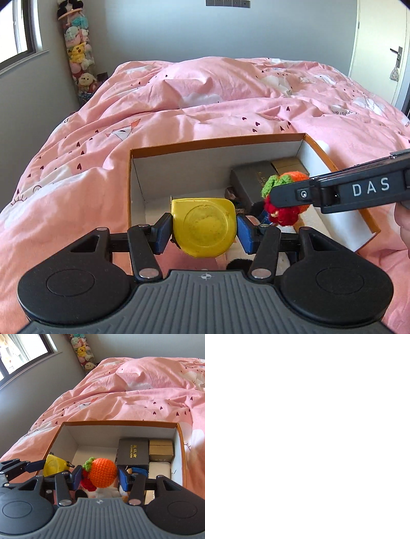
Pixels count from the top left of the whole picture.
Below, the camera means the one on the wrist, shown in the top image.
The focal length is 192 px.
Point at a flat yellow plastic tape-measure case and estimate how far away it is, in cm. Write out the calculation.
Pixel: (203, 227)
Endpoints: (202, 197), (205, 257)
Span in pixels = √((205 - 202)² + (257 - 197)²) = 60 px
Physical span ≈ 4.4 cm
Distance = focal length · physical span / span in pixels = 192 · 4.4 / 60 = 14.1 cm
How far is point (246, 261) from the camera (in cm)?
18.4
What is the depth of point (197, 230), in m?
0.133
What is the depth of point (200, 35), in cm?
151.9
